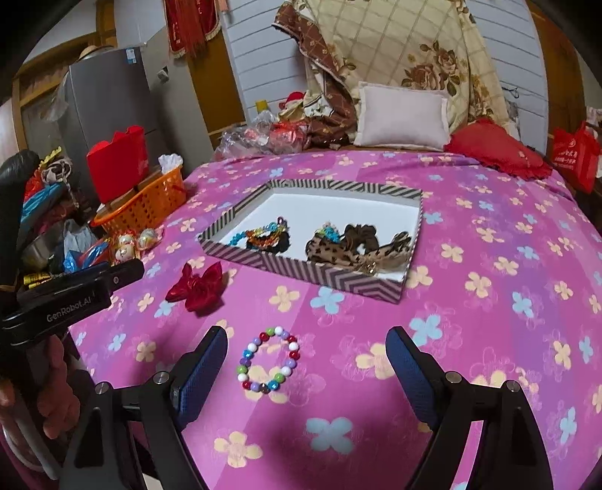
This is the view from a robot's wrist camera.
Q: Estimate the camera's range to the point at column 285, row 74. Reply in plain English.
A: That's 92.5 cm.
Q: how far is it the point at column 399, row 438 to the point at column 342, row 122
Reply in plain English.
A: Close to 102.0 cm.
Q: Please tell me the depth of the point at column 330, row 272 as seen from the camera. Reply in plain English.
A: 25.4 cm from the camera.
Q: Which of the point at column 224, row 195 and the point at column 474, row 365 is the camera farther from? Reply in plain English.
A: The point at column 224, row 195.
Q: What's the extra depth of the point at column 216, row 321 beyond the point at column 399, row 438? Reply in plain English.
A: Close to 13.2 cm.
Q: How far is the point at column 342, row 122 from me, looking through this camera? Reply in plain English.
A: Roughly 82.8 cm.
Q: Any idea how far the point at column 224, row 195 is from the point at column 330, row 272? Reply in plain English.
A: Close to 47.3 cm.
